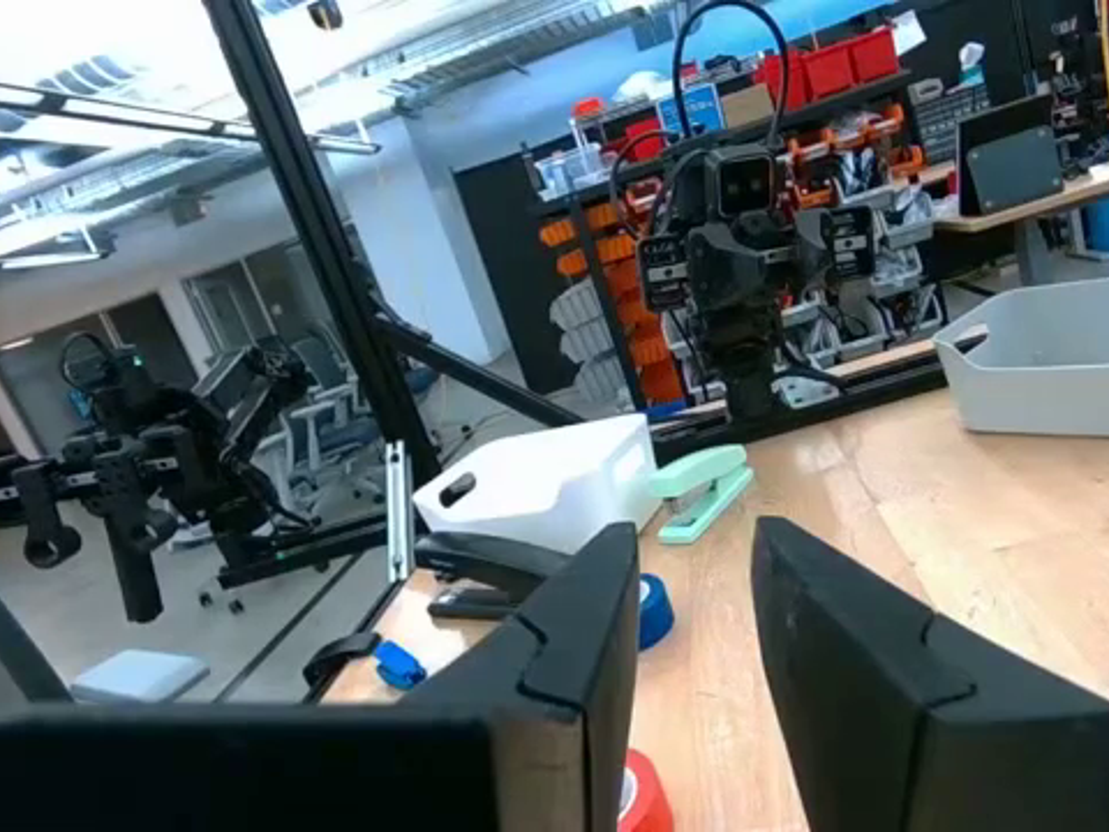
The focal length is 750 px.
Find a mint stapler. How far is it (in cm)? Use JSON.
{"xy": [701, 481], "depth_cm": 60.6}
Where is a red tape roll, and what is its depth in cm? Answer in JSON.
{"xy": [641, 789], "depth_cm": 32.0}
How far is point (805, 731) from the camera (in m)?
0.08
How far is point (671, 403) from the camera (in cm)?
284.7
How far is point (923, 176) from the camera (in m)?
2.28
